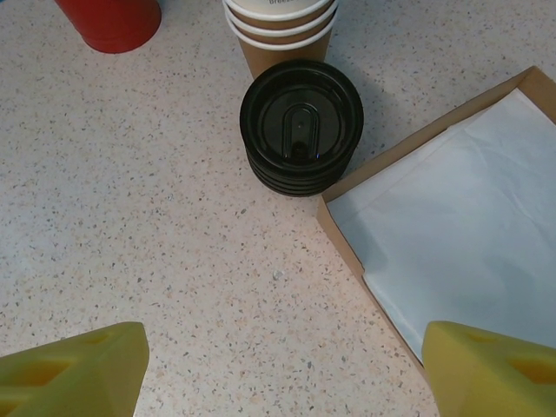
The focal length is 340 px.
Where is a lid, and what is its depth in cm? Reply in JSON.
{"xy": [301, 108], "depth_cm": 26.4}
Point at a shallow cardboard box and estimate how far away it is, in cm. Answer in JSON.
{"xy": [532, 82], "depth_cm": 27.4}
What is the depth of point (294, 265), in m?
0.284
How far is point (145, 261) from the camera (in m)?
0.291
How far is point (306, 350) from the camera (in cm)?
26.3
